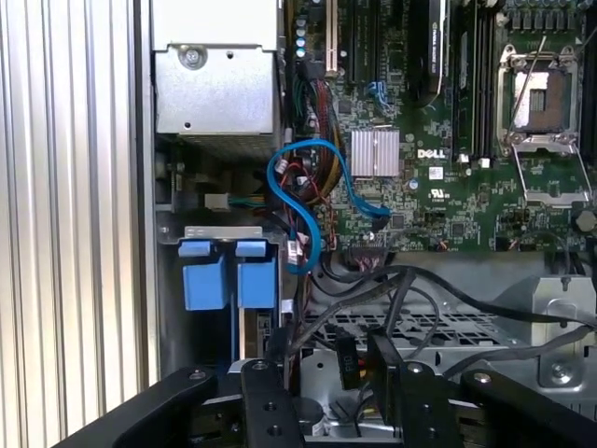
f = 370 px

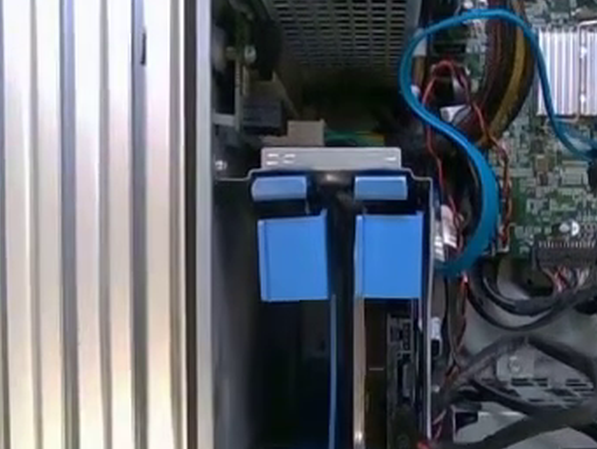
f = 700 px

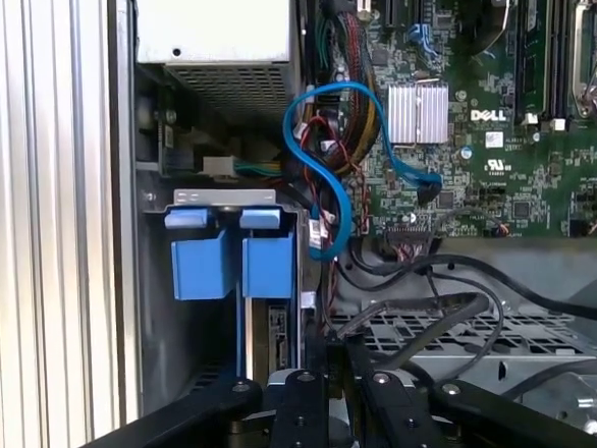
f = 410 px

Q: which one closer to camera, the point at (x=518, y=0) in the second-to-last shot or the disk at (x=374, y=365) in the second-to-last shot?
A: The disk at (x=374, y=365) in the second-to-last shot.
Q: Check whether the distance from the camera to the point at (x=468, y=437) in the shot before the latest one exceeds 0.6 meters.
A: No.
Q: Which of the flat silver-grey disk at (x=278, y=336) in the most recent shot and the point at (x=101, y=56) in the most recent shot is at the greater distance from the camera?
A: The point at (x=101, y=56) in the most recent shot.
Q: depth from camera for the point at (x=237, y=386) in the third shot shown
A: 0.102 meters.
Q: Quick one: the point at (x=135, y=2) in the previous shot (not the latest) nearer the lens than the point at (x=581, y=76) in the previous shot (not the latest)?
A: No.
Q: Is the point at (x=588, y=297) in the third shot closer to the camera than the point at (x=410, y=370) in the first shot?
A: No.
